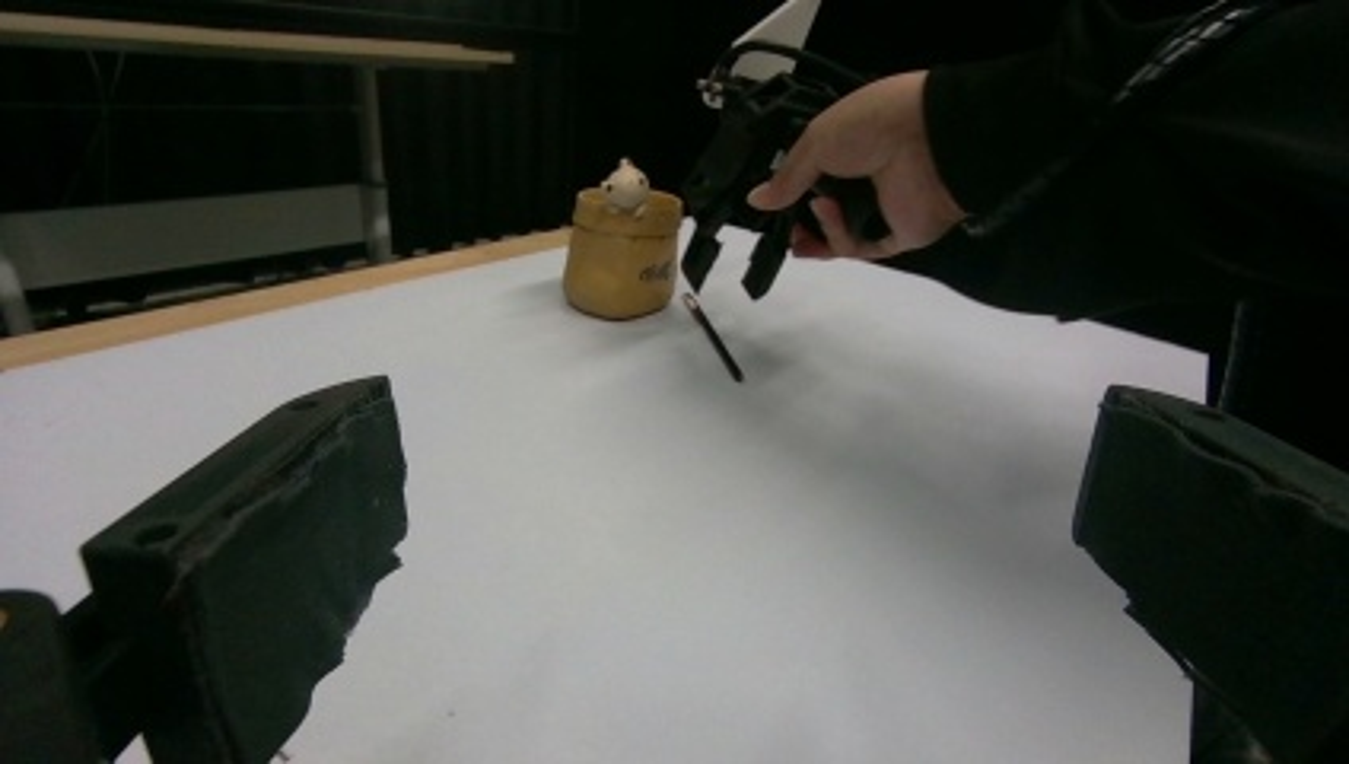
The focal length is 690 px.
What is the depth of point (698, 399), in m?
0.395
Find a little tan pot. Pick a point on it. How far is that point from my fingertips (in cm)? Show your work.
Where the fingertips would meet: pixel (733, 428), depth ≈ 11.4 cm
Little tan pot: pixel (618, 253), depth ≈ 46.5 cm
Forward = object depth − fingertip depth = 46.5 − 11.4 = 35.1 cm
Right of the fingertips ≈ -4.7 cm
Down from the fingertips ≈ -9.5 cm
Total distance = √(forward² + right² + down²) = √(35.1² + (-4.7)² + (-9.5)²) = 36.7 cm
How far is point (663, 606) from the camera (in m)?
0.247
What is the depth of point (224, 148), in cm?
171.8
